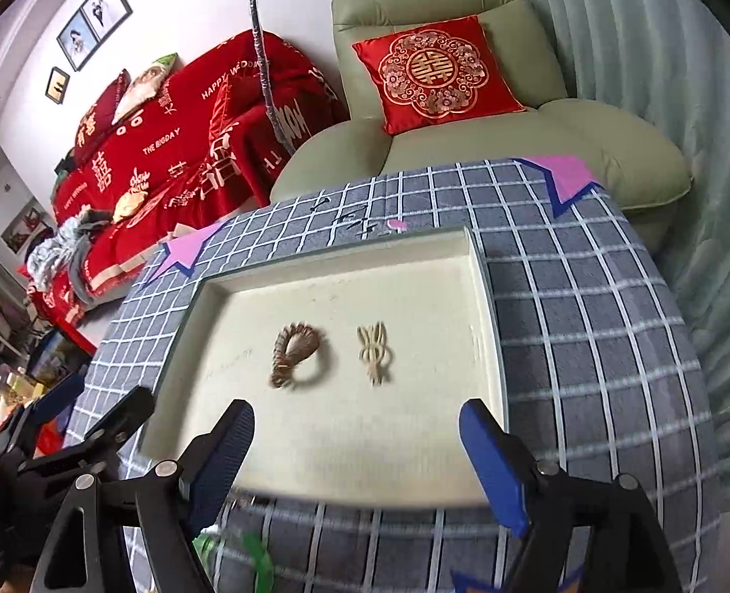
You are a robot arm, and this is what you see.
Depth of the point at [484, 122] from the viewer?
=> 688 mm.
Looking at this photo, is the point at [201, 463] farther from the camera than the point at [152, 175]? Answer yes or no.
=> No.
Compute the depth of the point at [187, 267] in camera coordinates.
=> 440 mm.
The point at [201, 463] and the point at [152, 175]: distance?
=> 1907 mm.
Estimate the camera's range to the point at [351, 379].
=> 229 mm.
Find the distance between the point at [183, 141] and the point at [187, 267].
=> 1316 mm.
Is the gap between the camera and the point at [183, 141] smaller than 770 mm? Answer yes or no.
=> No.
